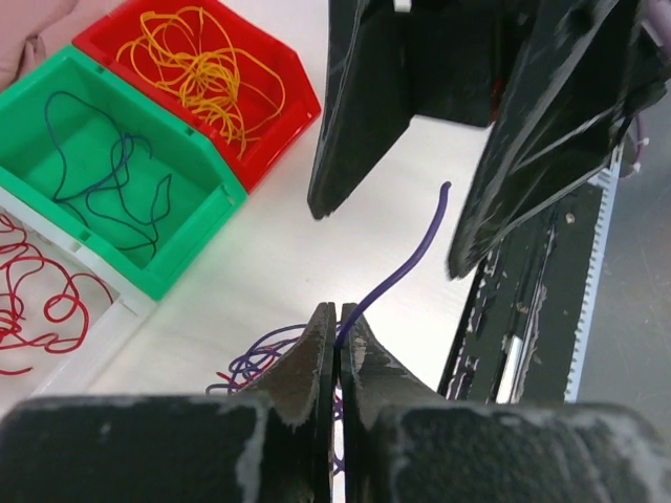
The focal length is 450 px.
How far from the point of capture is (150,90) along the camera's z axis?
0.367m

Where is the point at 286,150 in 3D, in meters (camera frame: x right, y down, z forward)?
(-0.046, -0.095, 0.429)

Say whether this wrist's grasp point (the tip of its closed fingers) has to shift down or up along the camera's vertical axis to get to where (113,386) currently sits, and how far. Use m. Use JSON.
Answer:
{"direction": "down", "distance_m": 0.088}

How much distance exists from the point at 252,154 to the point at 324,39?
205 millimetres

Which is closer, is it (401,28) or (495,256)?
(401,28)

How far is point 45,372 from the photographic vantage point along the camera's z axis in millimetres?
350

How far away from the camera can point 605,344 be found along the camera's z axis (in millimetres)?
458

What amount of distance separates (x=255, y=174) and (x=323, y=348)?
1.070ft

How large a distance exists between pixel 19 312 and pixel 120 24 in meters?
0.250

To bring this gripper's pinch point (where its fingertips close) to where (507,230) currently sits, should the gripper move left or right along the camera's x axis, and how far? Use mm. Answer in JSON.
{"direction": "right", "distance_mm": 61}

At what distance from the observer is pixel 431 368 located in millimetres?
416

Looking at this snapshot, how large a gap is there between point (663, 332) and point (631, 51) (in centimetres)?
45.0

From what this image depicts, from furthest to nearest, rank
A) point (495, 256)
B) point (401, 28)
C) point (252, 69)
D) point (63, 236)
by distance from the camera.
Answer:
point (495, 256) > point (252, 69) > point (63, 236) > point (401, 28)

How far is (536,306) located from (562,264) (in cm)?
6.3

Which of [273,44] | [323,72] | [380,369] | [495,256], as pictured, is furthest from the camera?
[323,72]

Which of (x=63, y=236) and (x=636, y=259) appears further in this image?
(x=636, y=259)

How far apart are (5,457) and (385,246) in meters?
0.422

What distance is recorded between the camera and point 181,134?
1.185 ft

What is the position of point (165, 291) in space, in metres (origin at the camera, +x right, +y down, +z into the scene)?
(-0.135, 0.032, 0.362)

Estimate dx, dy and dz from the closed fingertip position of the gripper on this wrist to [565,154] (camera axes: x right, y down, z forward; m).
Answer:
(0.085, -0.055, 0.018)

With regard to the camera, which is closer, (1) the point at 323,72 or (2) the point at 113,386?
(2) the point at 113,386

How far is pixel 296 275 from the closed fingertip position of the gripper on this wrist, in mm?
273

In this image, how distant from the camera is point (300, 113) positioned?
43.5 centimetres

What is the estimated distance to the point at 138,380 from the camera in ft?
1.196

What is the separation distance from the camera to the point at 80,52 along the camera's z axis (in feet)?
1.197

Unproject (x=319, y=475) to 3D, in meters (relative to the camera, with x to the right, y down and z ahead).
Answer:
(-0.002, 0.029, 0.058)

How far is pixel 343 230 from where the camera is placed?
17.51 inches
